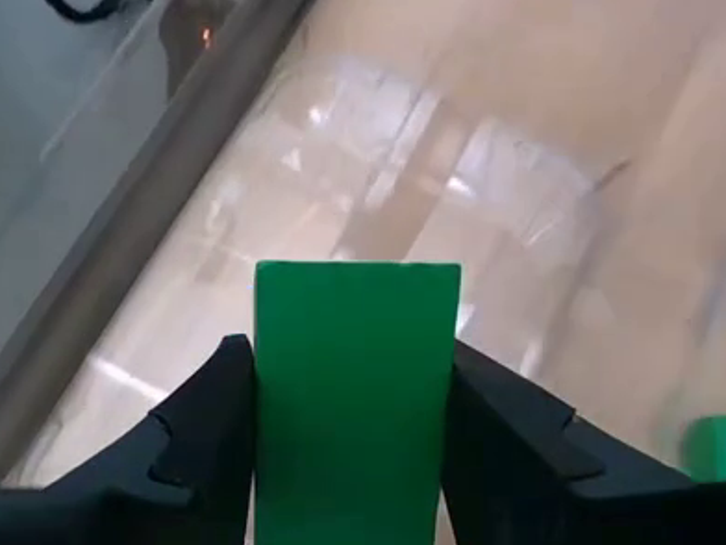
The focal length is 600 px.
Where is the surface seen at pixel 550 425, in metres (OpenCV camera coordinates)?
(0.022, 0.018, 0.076)

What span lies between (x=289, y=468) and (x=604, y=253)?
18.6cm

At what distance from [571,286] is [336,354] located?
16.8 centimetres

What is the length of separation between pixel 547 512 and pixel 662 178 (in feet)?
0.72

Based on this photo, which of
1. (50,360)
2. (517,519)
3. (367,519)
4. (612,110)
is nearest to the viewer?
(517,519)

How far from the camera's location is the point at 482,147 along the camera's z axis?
25.1 centimetres

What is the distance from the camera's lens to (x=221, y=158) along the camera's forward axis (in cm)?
24.0

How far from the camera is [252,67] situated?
24.2 cm

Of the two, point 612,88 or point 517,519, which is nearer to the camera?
point 517,519

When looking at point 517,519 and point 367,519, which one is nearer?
point 517,519

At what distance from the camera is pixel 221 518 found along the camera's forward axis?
0.227ft

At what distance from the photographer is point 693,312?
23.9 centimetres

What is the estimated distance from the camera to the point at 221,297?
225 mm

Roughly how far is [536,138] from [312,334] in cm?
19.2

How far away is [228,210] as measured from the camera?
9.24 inches

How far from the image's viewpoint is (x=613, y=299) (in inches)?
9.37

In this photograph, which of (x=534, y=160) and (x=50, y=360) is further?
(x=534, y=160)

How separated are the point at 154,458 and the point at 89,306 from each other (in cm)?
16.5

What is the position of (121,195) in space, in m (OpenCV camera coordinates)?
(-0.089, -0.028, 0.211)

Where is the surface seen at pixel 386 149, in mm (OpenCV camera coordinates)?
(8, -50, 248)

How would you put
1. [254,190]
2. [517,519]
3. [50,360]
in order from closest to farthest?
1. [517,519]
2. [50,360]
3. [254,190]

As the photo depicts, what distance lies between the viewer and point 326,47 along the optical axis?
10.19 inches

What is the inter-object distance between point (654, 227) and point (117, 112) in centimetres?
21.0
